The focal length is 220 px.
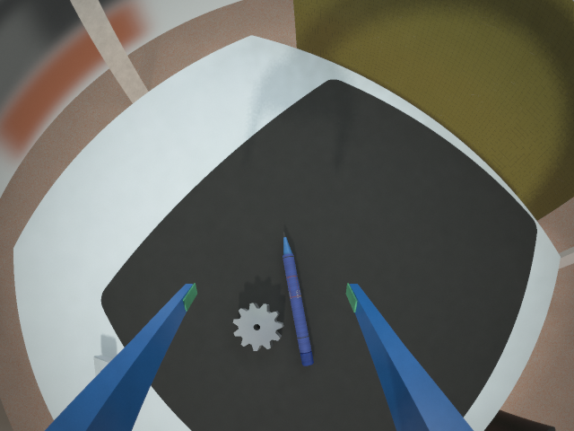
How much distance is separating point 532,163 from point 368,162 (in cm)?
42.4

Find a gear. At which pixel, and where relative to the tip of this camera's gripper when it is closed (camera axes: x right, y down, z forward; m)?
(265, 323), offset (-0.009, 0.049, 0.050)

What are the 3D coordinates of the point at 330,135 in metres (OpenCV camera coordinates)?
(0.058, -0.106, 0.281)

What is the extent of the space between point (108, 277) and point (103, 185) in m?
0.17

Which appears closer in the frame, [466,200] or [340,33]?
[466,200]

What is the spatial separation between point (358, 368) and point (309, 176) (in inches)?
8.37

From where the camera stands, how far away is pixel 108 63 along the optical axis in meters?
1.12

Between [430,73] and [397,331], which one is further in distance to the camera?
[430,73]

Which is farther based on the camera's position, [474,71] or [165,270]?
[474,71]

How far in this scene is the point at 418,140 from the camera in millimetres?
270

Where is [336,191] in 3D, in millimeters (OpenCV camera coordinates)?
(56, -27, 246)

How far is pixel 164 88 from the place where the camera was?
387 mm

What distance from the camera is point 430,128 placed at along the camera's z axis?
0.28 metres

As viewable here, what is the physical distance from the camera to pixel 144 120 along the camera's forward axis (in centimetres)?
34.5

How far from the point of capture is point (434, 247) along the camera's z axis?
21.0cm

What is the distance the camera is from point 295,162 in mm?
267

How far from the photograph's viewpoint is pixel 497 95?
255mm

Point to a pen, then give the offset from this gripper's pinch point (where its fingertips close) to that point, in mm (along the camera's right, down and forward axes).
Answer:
[297,305], offset (20, 35, 59)

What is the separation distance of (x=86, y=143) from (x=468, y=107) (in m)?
2.69
